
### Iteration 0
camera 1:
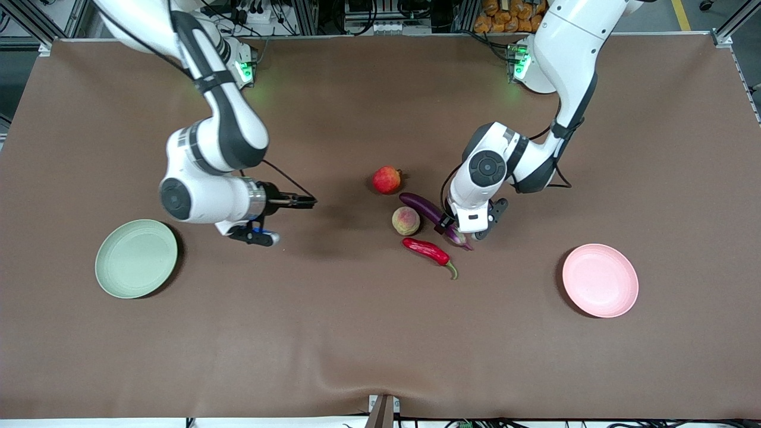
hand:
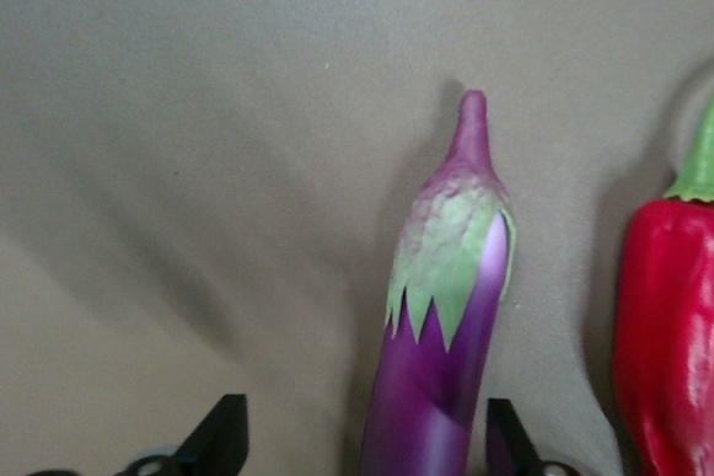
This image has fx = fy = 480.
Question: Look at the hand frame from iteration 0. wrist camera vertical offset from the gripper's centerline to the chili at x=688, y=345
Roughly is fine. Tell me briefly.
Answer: 0.04 meters up in the tool frame.


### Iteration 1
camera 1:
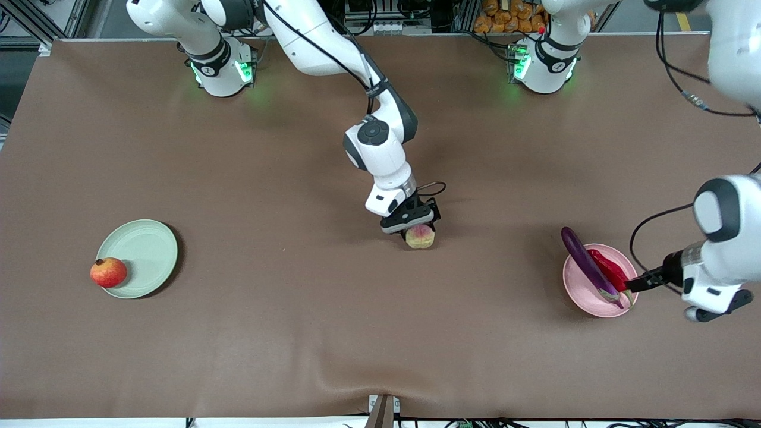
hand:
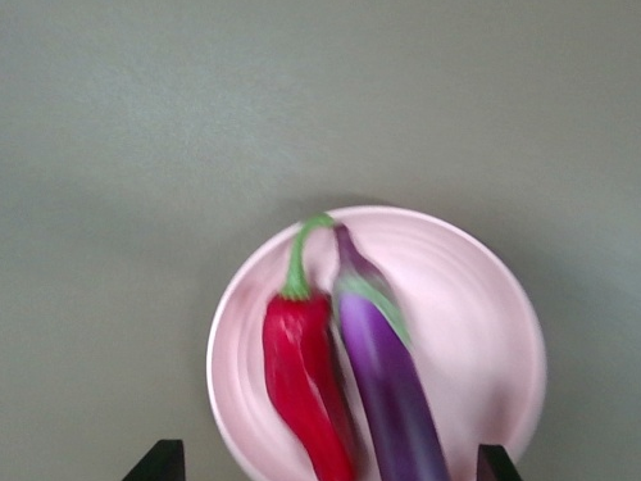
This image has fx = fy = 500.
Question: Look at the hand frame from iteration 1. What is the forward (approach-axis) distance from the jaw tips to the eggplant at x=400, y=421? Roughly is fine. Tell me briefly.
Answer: 0.10 meters or so.

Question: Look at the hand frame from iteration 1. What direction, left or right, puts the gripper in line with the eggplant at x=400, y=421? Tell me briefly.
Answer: Right for the eggplant at x=400, y=421.

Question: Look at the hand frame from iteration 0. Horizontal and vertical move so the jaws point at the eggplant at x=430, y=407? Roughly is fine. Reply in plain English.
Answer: Needs 0.02 meters to the right and 0.02 meters up to point at the eggplant at x=430, y=407.

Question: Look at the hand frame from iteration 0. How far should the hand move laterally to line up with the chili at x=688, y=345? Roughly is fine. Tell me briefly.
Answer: Should be 0.10 meters to the right.

